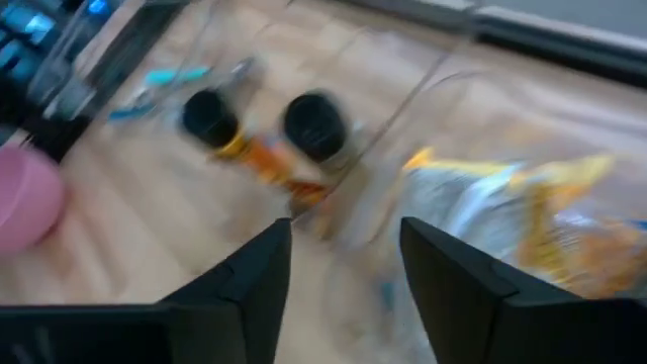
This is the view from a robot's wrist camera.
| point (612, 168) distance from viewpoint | 9.2 inches. |
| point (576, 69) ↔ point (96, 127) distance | 24.0 inches. |
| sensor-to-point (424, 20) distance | 13.3 inches. |
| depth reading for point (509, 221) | 5.4 inches. |
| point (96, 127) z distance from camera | 20.0 inches. |
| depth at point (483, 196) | 6.0 inches. |
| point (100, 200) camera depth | 17.3 inches. |
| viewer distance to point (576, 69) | 10.5 inches. |
